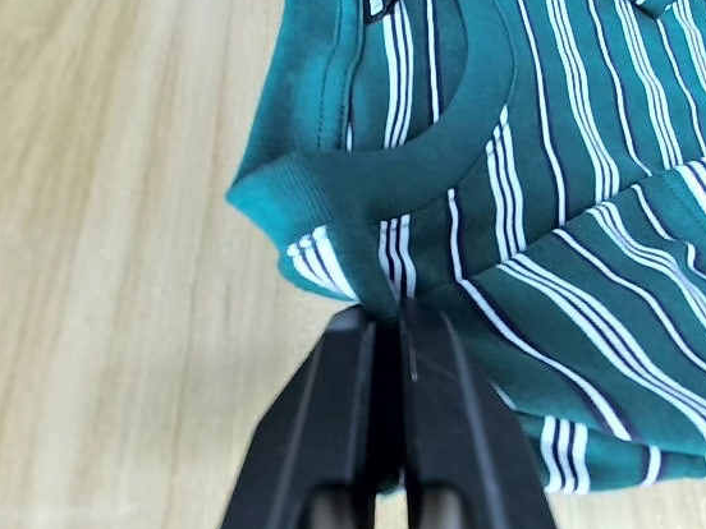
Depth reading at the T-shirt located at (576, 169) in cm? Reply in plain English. Its depth is about 13.9 centimetres.
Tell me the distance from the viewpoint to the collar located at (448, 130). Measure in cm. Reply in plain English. Roughly 13.1 centimetres from the viewpoint.
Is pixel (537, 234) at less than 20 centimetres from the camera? Yep.
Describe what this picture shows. A black two-fingered gripper is at a crumpled teal shirt with white and dark stripes, lying on a light wood-grain surface.
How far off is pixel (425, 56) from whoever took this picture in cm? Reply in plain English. Approximately 14.3 centimetres.
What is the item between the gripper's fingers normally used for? It is a piece of clothing, made to be worn on the body.
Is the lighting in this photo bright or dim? Fairly bright
